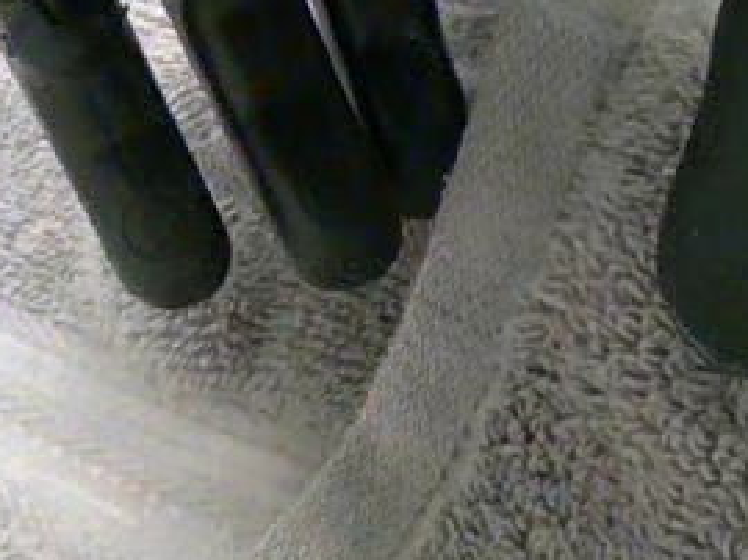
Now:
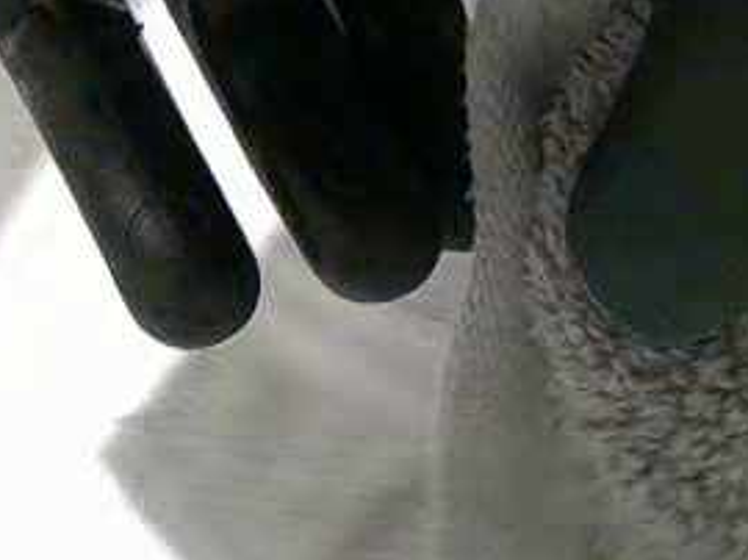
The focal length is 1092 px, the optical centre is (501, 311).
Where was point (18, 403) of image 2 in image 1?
out of view
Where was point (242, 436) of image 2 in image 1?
out of view
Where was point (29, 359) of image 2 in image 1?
out of view
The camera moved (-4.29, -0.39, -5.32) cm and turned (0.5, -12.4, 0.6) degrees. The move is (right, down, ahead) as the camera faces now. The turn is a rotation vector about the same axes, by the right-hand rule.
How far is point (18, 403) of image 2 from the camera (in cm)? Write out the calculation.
In image 1: out of view, so can't triangulate
Depth: about 50.4 cm
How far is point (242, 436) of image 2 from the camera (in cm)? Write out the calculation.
In image 1: out of view, so can't triangulate
Depth: about 32.1 cm
